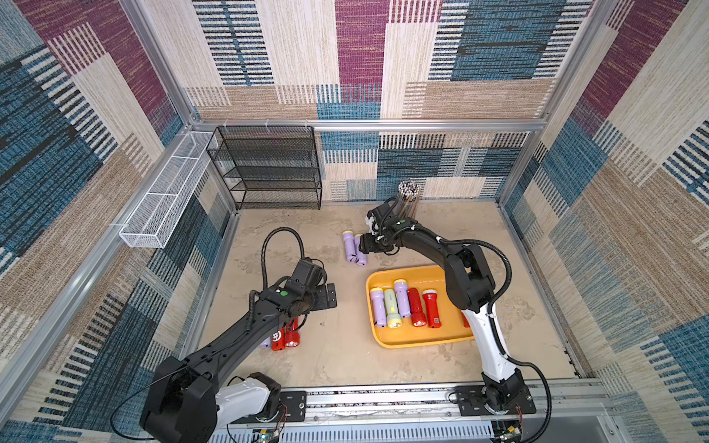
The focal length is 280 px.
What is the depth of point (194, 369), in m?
0.424
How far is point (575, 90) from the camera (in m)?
0.839
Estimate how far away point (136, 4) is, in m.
0.692
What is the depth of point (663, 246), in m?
0.604
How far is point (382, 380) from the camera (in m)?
0.792
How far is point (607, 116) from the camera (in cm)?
73.1
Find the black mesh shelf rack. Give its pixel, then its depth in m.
(262, 165), 1.110 m
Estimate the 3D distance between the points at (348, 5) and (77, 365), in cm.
101.1
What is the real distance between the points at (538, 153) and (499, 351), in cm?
74.6
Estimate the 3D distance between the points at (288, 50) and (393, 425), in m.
1.056
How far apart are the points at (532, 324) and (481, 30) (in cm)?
88.5
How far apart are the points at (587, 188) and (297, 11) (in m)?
0.926
